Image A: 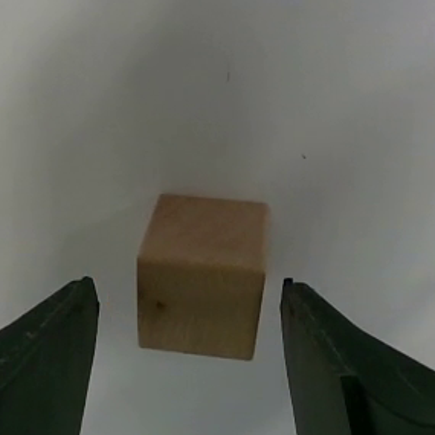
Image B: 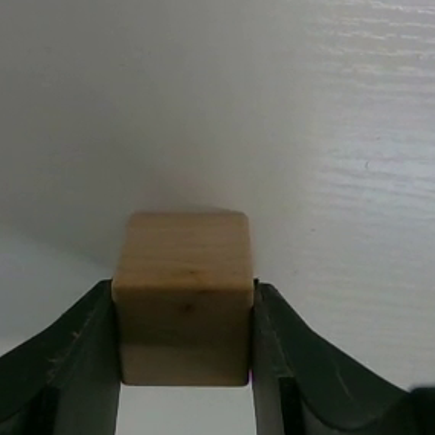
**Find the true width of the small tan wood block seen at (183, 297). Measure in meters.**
Roughly 0.03 m.

